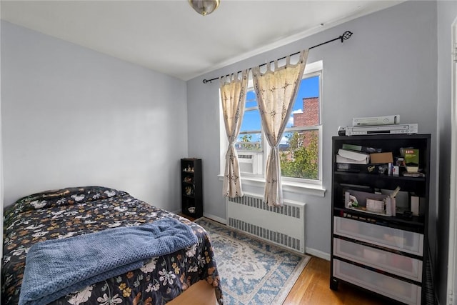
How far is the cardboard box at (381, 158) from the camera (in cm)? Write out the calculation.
Opposite edges: (369, 159), (393, 157)
Actual size ≈ 19.2 cm
Size in pixels = √((393 − 369)² + (159 − 157)²) = 24 px
Focal length ≈ 190 px
Depth = focal length × actual size ÷ size in pixels = 190 × 19.2 ÷ 24 = 152.0 cm
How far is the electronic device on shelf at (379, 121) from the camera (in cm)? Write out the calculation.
Opposite edges: (352, 122), (399, 119)
Actual size ≈ 38.1 cm
Size in pixels = √((399 − 352)² + (122 − 119)²) = 47 px
Depth = focal length × actual size ÷ size in pixels = 190 × 38.1 ÷ 47 = 154.0 cm
